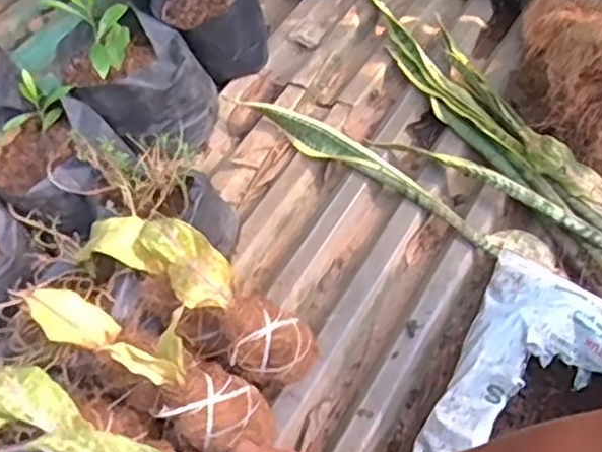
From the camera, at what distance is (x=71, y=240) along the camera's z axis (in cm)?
77.5

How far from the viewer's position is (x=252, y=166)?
2.931 feet

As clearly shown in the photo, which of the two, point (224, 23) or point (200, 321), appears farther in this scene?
point (224, 23)

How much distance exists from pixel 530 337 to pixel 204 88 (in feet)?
1.681

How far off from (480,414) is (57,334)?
1.284 ft

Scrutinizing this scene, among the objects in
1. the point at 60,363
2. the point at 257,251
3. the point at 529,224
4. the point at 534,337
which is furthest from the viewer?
the point at 257,251

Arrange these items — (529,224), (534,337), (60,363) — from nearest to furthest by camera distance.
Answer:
(534,337) < (60,363) < (529,224)

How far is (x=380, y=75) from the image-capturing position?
36.14 inches

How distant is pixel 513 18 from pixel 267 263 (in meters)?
0.508

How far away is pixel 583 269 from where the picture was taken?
708 mm

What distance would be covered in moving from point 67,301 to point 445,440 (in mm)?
372

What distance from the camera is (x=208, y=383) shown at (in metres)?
0.684

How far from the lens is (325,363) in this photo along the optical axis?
744 millimetres

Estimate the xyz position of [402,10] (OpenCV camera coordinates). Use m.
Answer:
(0.154, -0.328, 0.989)

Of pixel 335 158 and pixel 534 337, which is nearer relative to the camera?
pixel 534 337

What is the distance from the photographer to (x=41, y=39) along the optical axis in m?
1.041

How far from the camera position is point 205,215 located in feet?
2.524

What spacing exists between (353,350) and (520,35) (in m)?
0.473

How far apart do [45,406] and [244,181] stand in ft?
1.171

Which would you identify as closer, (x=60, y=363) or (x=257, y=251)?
(x=60, y=363)

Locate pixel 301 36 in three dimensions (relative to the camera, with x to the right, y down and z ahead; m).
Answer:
(0.002, -0.286, 1.007)

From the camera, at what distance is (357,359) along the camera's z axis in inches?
29.31

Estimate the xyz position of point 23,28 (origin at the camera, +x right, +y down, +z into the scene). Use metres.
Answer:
(-0.410, -0.302, 1.098)
